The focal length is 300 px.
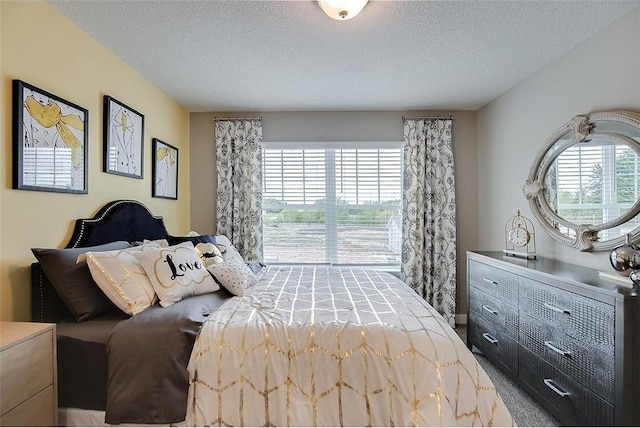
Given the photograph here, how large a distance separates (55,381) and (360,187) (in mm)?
3146

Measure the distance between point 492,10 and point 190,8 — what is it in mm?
1830

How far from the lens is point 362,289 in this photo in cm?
214

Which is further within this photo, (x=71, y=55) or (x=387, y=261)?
(x=387, y=261)

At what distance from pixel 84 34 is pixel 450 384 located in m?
3.04

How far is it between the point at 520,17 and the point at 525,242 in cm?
171

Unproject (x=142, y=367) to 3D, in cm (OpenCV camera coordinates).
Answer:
(-81, 70, 137)

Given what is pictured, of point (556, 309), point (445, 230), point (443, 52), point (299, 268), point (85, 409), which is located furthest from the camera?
point (445, 230)

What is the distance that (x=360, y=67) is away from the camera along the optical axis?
99.1 inches

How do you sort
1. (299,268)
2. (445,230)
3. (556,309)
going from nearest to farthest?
1. (556,309)
2. (299,268)
3. (445,230)

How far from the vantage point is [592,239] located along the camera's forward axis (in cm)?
205

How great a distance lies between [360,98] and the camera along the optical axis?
127 inches

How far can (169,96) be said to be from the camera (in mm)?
3184

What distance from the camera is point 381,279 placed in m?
2.45

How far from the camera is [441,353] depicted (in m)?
1.34

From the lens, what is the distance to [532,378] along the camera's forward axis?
6.58 feet

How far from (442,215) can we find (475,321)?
128cm

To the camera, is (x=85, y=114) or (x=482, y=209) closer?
(x=85, y=114)

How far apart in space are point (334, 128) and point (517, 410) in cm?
310

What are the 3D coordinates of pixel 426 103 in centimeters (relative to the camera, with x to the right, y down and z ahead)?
(120, -125, 338)

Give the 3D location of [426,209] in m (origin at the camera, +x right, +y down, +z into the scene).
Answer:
(1.27, -0.05, 3.57)

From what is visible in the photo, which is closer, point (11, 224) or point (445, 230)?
point (11, 224)

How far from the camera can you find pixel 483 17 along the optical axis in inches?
74.2
